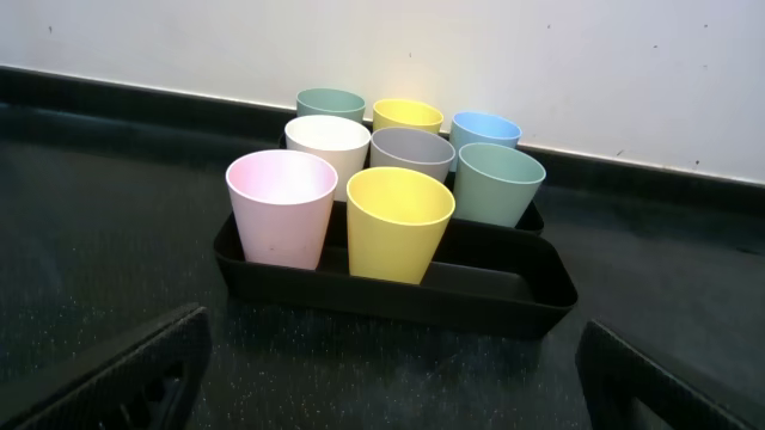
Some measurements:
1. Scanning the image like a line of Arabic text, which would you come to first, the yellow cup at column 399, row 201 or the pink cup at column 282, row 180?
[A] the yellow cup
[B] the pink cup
[A]
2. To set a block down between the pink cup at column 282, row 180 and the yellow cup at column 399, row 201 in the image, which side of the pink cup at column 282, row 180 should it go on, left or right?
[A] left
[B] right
[B]
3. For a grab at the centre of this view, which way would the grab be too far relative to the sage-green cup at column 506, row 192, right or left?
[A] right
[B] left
[B]
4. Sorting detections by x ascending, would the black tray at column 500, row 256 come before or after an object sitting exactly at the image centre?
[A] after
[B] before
[A]
